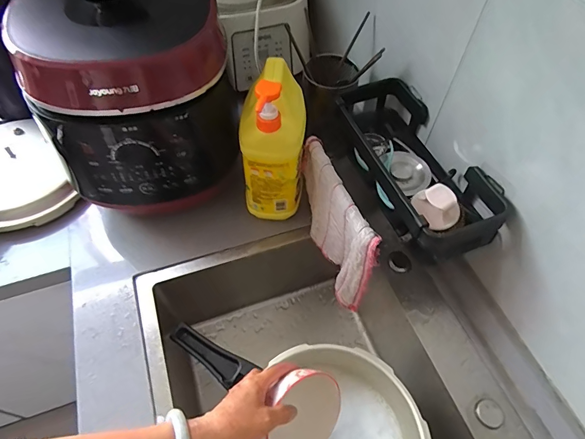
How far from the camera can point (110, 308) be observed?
23.07 inches

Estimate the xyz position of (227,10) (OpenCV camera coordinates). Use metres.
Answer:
(-0.122, -0.396, 0.729)

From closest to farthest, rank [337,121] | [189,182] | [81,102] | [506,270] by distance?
[81,102] < [506,270] < [189,182] < [337,121]

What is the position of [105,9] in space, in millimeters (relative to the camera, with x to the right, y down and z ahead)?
(-237, -266, 489)

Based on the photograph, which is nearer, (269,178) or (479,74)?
(479,74)

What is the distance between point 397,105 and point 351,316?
413 mm

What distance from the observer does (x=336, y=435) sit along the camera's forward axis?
60.9 centimetres

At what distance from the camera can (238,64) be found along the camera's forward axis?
0.80 meters

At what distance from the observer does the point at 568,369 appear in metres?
0.47

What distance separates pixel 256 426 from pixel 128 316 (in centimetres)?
27.6

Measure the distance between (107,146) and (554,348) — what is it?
619 mm

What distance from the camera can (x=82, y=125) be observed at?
474 mm

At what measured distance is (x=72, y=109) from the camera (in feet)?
1.51

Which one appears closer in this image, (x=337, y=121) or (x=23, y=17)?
(x=23, y=17)

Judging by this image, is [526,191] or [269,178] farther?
[269,178]

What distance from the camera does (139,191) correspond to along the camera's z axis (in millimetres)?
566

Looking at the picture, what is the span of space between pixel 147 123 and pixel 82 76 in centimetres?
8.5

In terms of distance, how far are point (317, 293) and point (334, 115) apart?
0.35 metres

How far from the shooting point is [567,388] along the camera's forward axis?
0.48 metres

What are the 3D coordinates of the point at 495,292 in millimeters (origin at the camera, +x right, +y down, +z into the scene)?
(279, 100, 530)

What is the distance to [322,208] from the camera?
57.3 cm

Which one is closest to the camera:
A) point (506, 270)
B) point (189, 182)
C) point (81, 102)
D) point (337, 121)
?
point (81, 102)

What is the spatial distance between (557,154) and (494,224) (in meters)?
0.10
